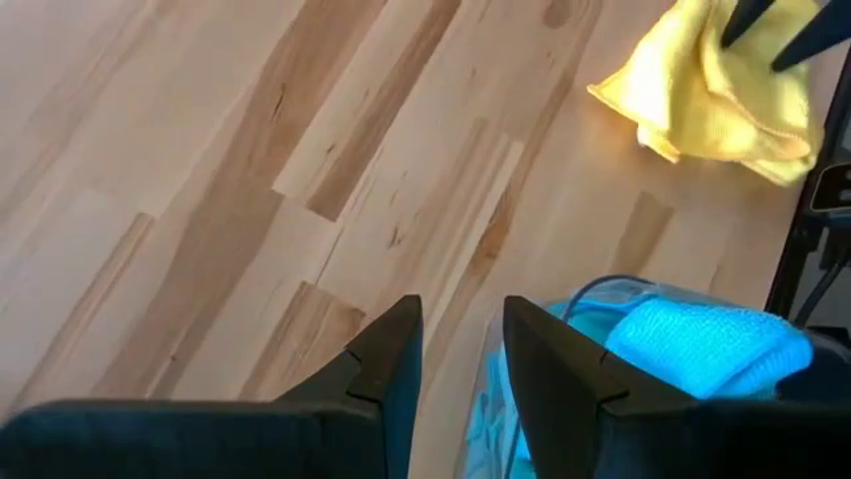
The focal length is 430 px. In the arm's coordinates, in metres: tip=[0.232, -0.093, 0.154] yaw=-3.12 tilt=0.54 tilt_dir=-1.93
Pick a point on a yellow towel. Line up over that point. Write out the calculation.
Yellow towel: pixel (716, 108)
Going straight down, the gripper lands at: (388, 312)
Error right in the picture ≈ 0.228 m
Error up in the picture ≈ 0.143 m
Picture right, in the arm's axes = (cos(yaw), sin(yaw)) = (cos(-3.12), sin(-3.12)) = (-1.000, -0.022)
Picture up, in the arm's axes = (-sin(yaw), cos(yaw)) = (0.022, -1.000)
Move = error right · picture right + error up · picture up = 0.228 · (-1.000, -0.022) + 0.143 · (0.022, -1.000) = (-0.225, -0.148) m
Target = tip + move = (0.232, -0.093) + (-0.225, -0.148) = (0.007, -0.241) m
Length of the move = √((-0.225)² + (-0.148)²) = 0.269 m
Lined up already (within 0.02 m)? 0.269 ≥ 0.02, so no
